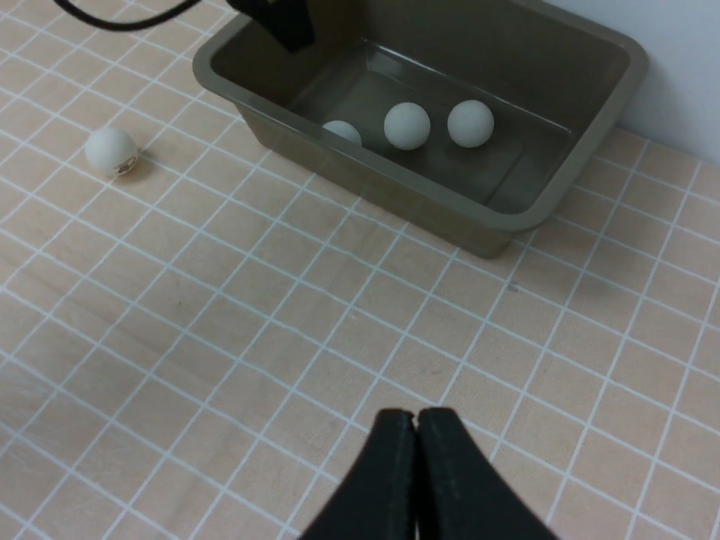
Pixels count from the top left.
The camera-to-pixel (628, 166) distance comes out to 586 mm.
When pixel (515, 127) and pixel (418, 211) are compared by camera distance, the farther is pixel (515, 127).
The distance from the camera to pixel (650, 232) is 548 mm.
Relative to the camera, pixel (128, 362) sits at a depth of 499 mm.
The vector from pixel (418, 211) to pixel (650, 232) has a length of 195 mm.
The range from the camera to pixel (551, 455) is 451 mm.
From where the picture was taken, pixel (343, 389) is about 481 mm away.
